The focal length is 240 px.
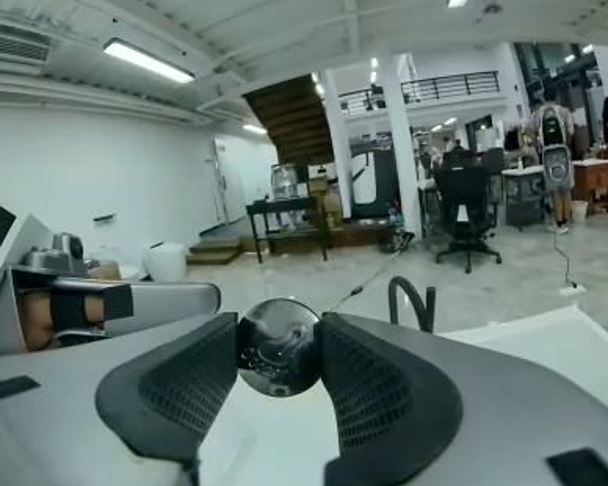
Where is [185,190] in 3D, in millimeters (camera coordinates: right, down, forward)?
(-2059, -863, 3760)

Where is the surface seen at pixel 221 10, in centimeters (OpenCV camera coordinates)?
(-74.2, -213.2, 147.0)

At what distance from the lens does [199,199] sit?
13.535 feet

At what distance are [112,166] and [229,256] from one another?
6.829ft

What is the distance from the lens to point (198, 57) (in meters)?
1.949

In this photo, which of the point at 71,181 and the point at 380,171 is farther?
the point at 380,171

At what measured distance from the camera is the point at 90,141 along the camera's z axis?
2086 mm

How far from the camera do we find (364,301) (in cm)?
202.1

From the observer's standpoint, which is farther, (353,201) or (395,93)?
(353,201)

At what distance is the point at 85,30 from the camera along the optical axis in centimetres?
104.8

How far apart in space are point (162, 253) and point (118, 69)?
93.95 inches

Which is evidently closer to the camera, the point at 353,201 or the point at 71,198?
the point at 71,198

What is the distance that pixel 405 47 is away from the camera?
96.29 inches

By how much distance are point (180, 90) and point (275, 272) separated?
3042 millimetres

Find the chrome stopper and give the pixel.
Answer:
(278, 345)

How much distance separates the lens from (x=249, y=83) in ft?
9.511

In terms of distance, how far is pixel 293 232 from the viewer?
3292 millimetres

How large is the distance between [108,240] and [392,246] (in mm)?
3464
